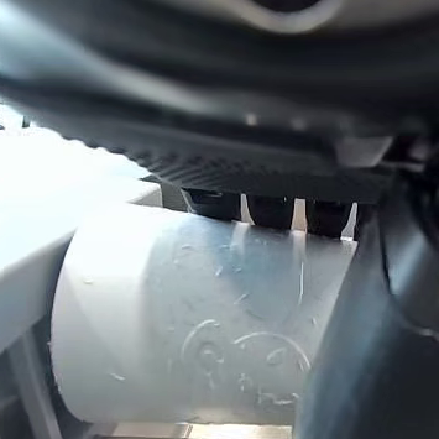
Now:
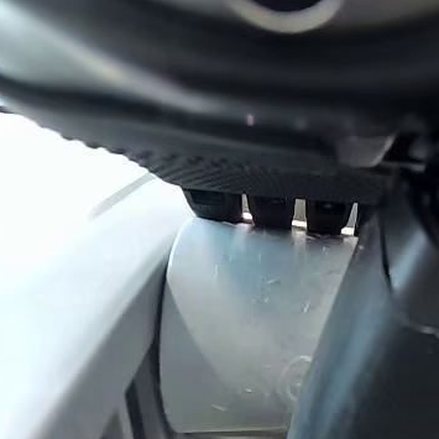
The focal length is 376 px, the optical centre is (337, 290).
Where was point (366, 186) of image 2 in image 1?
on the gripper
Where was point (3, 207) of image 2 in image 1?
out of view
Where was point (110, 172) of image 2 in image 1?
[44, 171]
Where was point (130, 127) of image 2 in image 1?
on the gripper
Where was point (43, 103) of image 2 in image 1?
on the gripper
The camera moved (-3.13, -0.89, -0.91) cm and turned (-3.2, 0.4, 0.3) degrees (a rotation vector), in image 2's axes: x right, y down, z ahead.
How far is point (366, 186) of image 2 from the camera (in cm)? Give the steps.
In image 1: it moves with the camera, so can't triangulate
Estimated depth ≈ 8.2 cm
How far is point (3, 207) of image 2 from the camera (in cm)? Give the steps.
In image 1: out of view, so can't triangulate
Estimated depth ≈ 15.0 cm
